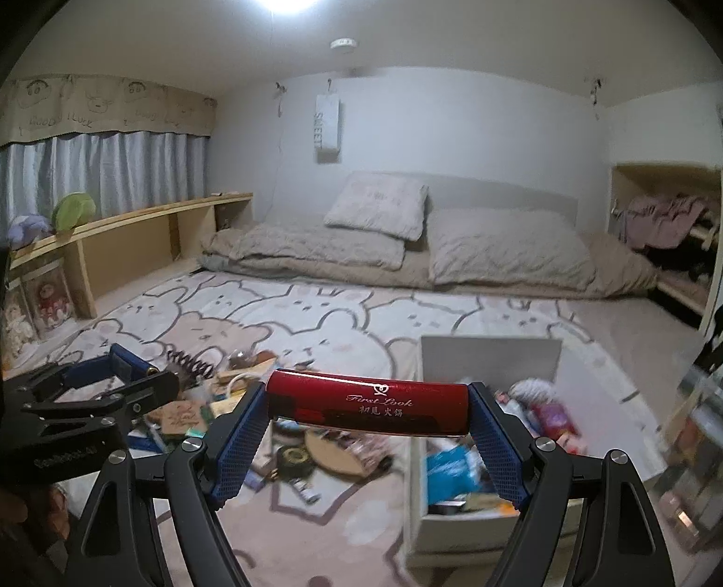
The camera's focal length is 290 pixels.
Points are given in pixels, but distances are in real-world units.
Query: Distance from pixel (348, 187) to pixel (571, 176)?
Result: I get 112.5 centimeters.
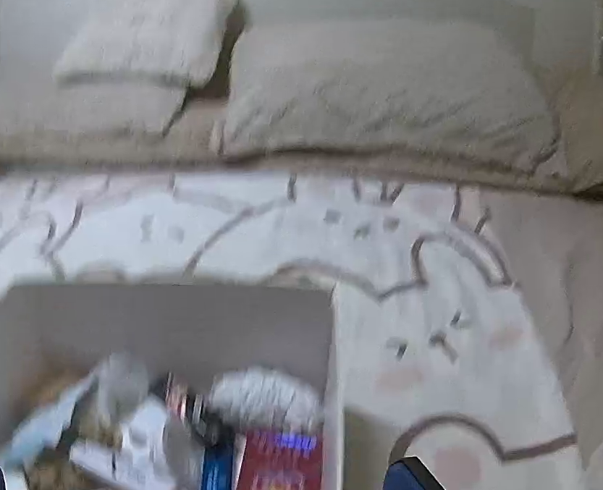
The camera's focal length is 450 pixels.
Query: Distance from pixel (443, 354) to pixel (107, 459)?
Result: I get 31.5 centimeters.
